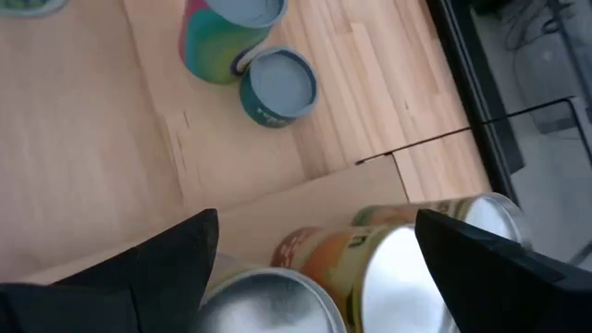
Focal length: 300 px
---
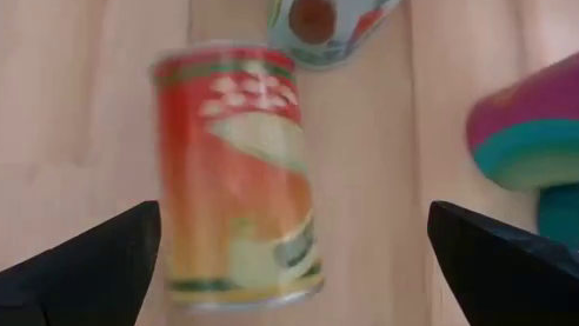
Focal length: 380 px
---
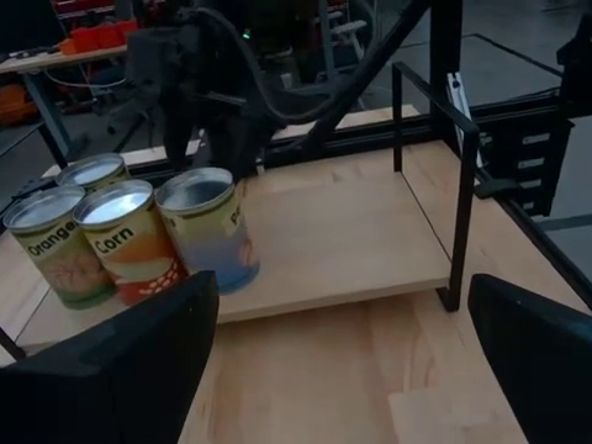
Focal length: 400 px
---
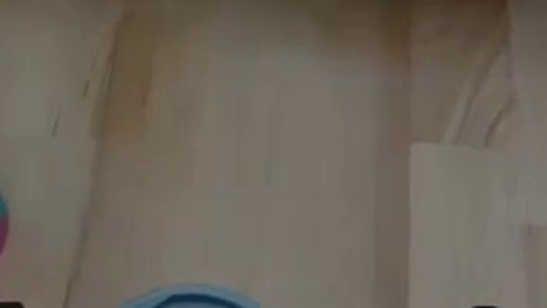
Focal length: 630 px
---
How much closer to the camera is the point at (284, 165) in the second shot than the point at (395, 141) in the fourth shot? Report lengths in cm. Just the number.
14.1
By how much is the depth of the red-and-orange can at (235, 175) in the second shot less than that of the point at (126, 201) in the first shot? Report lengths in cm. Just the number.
7.8
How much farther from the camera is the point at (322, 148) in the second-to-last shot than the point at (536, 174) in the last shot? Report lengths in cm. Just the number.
38.0
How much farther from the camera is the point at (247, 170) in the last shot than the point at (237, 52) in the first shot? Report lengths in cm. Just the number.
5.7
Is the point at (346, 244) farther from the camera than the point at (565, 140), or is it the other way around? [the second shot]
point at (346, 244)
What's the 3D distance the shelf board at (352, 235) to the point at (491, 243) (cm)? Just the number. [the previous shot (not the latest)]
16.0
